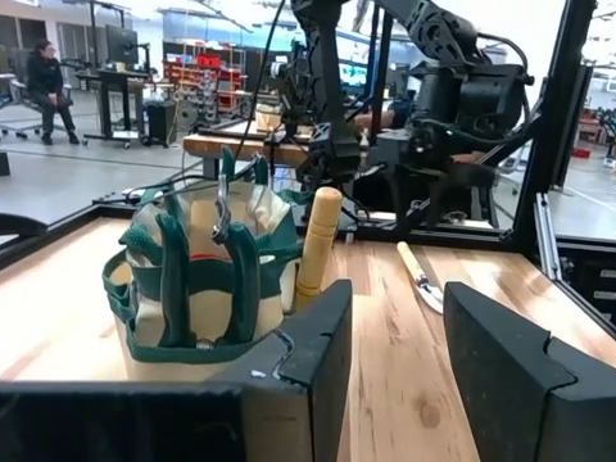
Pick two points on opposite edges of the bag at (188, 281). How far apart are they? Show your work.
Physical size ≈ 12.2 cm
Edges: (111, 305), (301, 248)
Apparent size = √((301 - 111)² + (305 - 248)²) = 198 px
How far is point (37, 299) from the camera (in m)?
0.438
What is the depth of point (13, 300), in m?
0.430
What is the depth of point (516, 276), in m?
0.639
